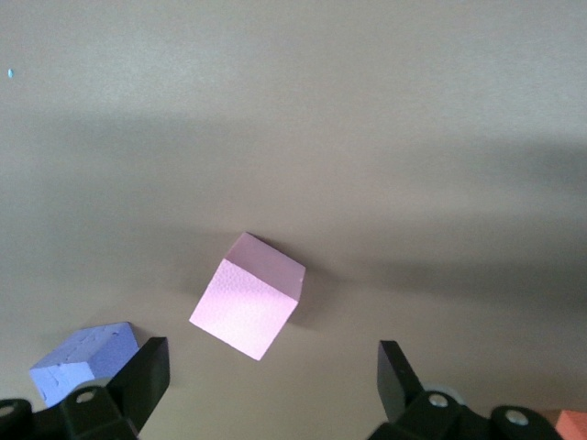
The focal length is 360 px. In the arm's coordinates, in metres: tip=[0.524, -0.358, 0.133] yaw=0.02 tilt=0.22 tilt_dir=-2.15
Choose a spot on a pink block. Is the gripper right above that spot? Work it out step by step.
Pink block: pixel (248, 302)
Spot straight below the gripper: (304, 254)
Offset right in the image ≈ -0.033 m
Offset up in the image ≈ -0.015 m
Image right, in the arm's axes = (cos(yaw), sin(yaw)) = (cos(0.02), sin(0.02)) = (1.000, 0.020)
Image up, in the arm's axes = (-sin(yaw), cos(yaw)) = (-0.020, 1.000)
Move = offset right * image right + offset up * image up = -0.033 * (1.000, 0.020) + (-0.015) * (-0.020, 1.000) = (-0.033, -0.016) m
Target = tip + move = (0.524, -0.358) + (-0.033, -0.016) = (0.491, -0.374) m
Distance to move = sqrt((-0.033)^2 + (-0.016)^2) = 0.037 m
Lined up (within 0.02 m)? 0.037 >= 0.02, so no
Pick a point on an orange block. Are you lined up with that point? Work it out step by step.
Orange block: pixel (571, 425)
Spot straight below the gripper: (304, 254)
Offset right in the image ≈ 0.227 m
Offset up in the image ≈ -0.146 m
Image right, in the arm's axes = (cos(yaw), sin(yaw)) = (cos(0.02), sin(0.02)) = (1.000, 0.020)
Image up, in the arm's axes = (-sin(yaw), cos(yaw)) = (-0.020, 1.000)
Move = offset right * image right + offset up * image up = 0.227 * (1.000, 0.020) + (-0.146) * (-0.020, 1.000) = (0.230, -0.141) m
Target = tip + move = (0.524, -0.358) + (0.230, -0.141) = (0.754, -0.499) m
Distance to move = sqrt(0.230^2 + (-0.141)^2) = 0.270 m
Lined up (within 0.02 m)? 0.270 >= 0.02, so no
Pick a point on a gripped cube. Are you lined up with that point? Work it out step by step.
Gripped cube: pixel (94, 353)
Spot straight below the gripper: (304, 254)
Offset right in the image ≈ -0.177 m
Offset up in the image ≈ -0.079 m
Image right, in the arm's axes = (cos(yaw), sin(yaw)) = (cos(0.02), sin(0.02)) = (1.000, 0.020)
Image up, in the arm's axes = (-sin(yaw), cos(yaw)) = (-0.020, 1.000)
Move = offset right * image right + offset up * image up = -0.177 * (1.000, 0.020) + (-0.079) * (-0.020, 1.000) = (-0.175, -0.083) m
Target = tip + move = (0.524, -0.358) + (-0.175, -0.083) = (0.349, -0.441) m
Distance to move = sqrt((-0.175)^2 + (-0.083)^2) = 0.194 m
Lined up (within 0.02 m)? 0.194 >= 0.02, so no
